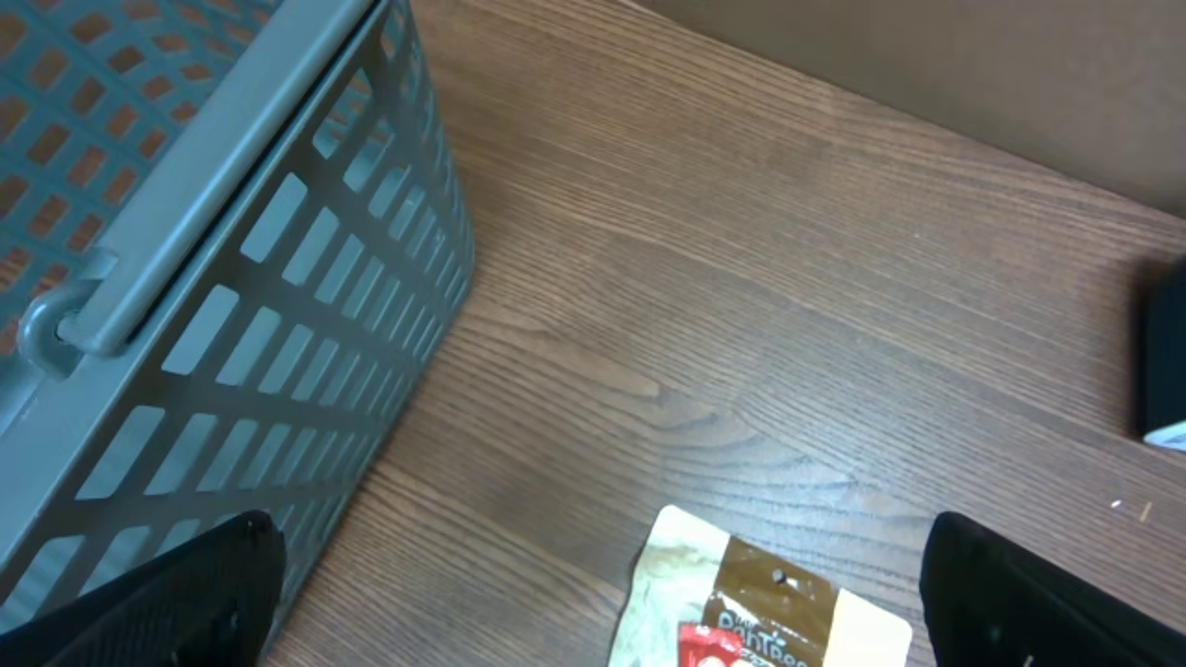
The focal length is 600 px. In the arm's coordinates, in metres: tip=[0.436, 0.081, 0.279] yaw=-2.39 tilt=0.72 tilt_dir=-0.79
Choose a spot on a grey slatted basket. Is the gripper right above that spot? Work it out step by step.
Grey slatted basket: pixel (219, 341)
Where the gripper would land: (603, 512)
Gap right in the picture: about -0.109 m
Gap up in the picture: about 0.049 m
Picture right, in the arm's axes = (cos(yaw), sin(yaw)) = (cos(-2.39), sin(-2.39)) = (-0.731, -0.683)
Picture up, in the arm's axes = (-sin(yaw), cos(yaw)) = (0.683, -0.731)
Move = gap right * picture right + gap up * picture up = -0.109 * (-0.731, -0.683) + 0.049 * (0.683, -0.731) = (0.113, 0.039) m
Goal = tip + move = (0.436, 0.081) + (0.113, 0.039) = (0.549, 0.120) m
Distance to move = sqrt(0.113^2 + 0.039^2) = 0.120 m
Lined up (within 0.02 m)? 0.120 >= 0.02, so no
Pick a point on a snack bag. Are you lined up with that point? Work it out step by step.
Snack bag: pixel (710, 582)
Where the gripper would land: (603, 512)
Gap right in the picture: about 0.063 m
Gap up in the picture: about -0.038 m
Picture right, in the arm's axes = (cos(yaw), sin(yaw)) = (cos(-2.39), sin(-2.39)) = (-0.731, -0.683)
Picture up, in the arm's axes = (-sin(yaw), cos(yaw)) = (0.683, -0.731)
Move = gap right * picture right + gap up * picture up = 0.063 * (-0.731, -0.683) + (-0.038) * (0.683, -0.731) = (-0.072, -0.015) m
Goal = tip + move = (0.436, 0.081) + (-0.072, -0.015) = (0.364, 0.066) m
Distance to move = sqrt((-0.072)^2 + (-0.015)^2) = 0.074 m
Lined up (within 0.02 m)? 0.074 >= 0.02, so no
